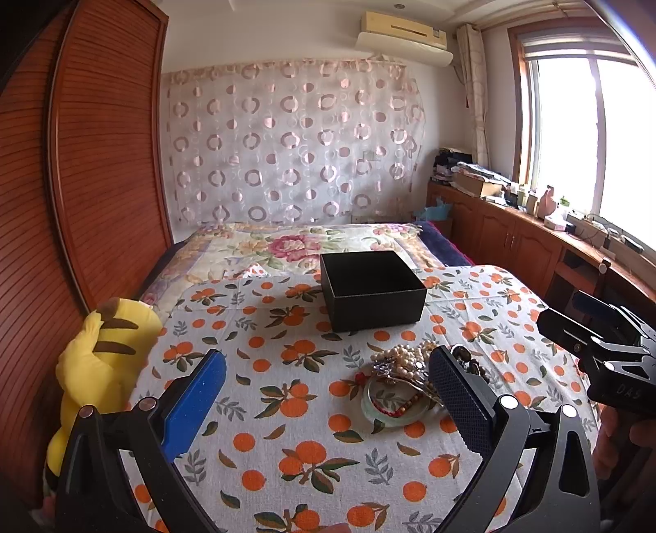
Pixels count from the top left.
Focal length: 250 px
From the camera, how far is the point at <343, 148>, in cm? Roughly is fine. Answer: 194
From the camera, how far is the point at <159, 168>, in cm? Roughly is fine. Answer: 98
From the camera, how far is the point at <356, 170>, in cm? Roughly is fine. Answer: 205
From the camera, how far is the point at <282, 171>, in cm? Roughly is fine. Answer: 196
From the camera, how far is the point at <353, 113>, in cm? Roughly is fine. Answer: 178
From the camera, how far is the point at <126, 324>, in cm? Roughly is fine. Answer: 41
